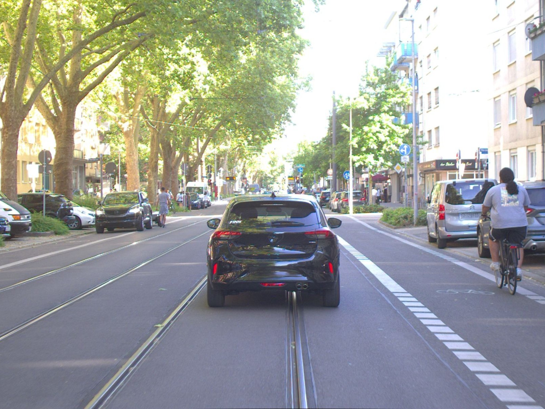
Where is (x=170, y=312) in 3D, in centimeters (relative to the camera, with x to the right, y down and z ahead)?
(-127, 134, 1458)

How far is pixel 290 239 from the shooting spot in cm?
1416

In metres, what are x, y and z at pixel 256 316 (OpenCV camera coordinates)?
(-0.19, 1.34, 14.05)

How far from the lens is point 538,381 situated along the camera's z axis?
958 centimetres

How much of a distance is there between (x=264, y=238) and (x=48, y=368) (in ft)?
14.6

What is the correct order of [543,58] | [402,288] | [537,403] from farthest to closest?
[543,58]
[402,288]
[537,403]

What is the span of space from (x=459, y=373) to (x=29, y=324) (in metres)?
5.59

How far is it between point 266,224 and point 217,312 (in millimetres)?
1263

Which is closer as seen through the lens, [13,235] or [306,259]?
[306,259]

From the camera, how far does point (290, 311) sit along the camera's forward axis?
14.6 meters

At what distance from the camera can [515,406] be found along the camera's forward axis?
852cm

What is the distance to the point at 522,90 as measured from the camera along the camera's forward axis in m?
54.9

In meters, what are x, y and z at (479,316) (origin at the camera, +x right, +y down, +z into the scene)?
(2.57, 1.38, 14.45)

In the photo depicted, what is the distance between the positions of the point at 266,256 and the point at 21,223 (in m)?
27.0

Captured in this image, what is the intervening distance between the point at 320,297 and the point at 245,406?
20.5 ft

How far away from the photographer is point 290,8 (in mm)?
46975

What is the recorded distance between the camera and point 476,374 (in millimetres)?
10028

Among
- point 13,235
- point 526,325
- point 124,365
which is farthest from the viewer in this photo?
point 13,235

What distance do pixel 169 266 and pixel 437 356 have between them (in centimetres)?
1272

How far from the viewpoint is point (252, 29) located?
48.6 metres

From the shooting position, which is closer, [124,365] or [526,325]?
[124,365]

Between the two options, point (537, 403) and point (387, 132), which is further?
point (387, 132)

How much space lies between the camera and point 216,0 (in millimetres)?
50566
